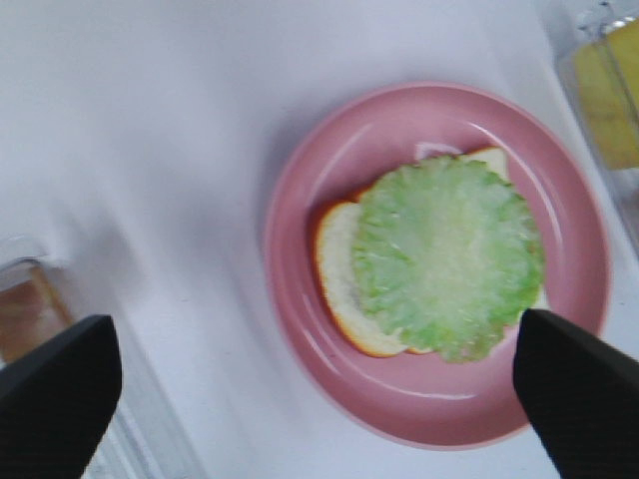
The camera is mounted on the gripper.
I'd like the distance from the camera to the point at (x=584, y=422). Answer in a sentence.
The distance from the camera to the point at (x=584, y=422) is 9.5 centimeters.
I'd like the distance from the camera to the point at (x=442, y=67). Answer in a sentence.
The distance from the camera to the point at (x=442, y=67) is 32.3 centimeters.
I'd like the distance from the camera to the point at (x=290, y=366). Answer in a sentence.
The distance from the camera to the point at (x=290, y=366) is 29.9 centimeters.
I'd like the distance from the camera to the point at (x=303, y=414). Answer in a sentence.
The distance from the camera to the point at (x=303, y=414) is 29.9 centimeters.
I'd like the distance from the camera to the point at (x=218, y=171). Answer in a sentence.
The distance from the camera to the point at (x=218, y=171) is 29.4 centimeters.
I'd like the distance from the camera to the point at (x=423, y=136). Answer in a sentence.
The distance from the camera to the point at (x=423, y=136) is 31.3 centimeters.
